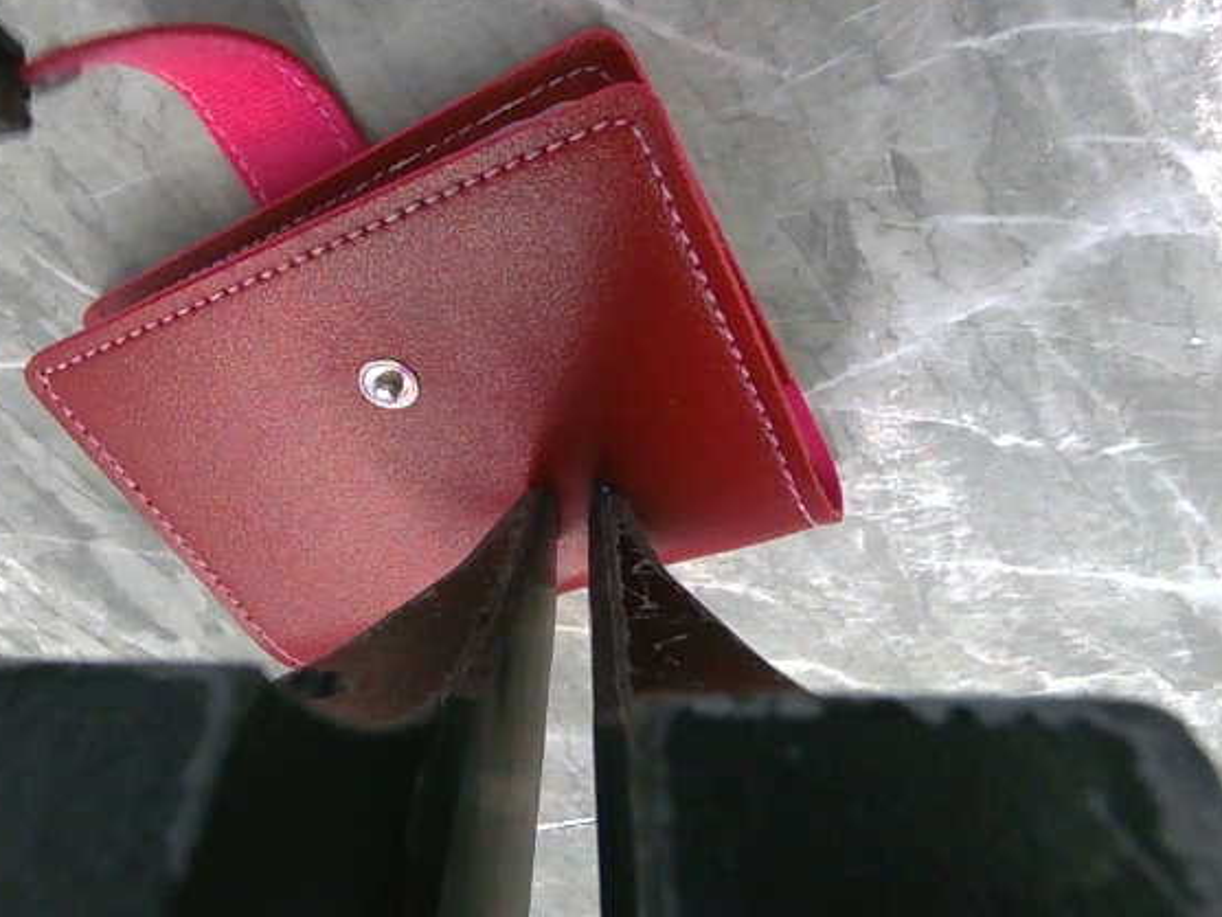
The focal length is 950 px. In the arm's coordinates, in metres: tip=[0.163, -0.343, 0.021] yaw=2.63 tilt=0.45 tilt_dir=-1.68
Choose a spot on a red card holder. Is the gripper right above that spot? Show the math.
Red card holder: at (521, 303)
Going straight down, the gripper lands at: (591, 466)
Gap right in the picture ≈ -0.005 m
Gap up in the picture ≈ 0.036 m
Picture right, in the arm's axes = (cos(yaw), sin(yaw)) = (cos(2.63), sin(2.63)) = (-0.872, 0.490)
Picture up, in the arm's axes = (-sin(yaw), cos(yaw)) = (-0.490, -0.872)
Move = gap right × picture right + gap up × picture up = -0.005 × (-0.872, 0.490) + 0.036 × (-0.490, -0.872) = (-0.013, -0.034) m
New position = tip + move = (0.163, -0.343) + (-0.013, -0.034) = (0.150, -0.377) m
Length of the move = √((-0.013)² + (-0.034)²) = 0.036 m
Lined up (within 0.02 m)? 0.036 ≥ 0.02, so no
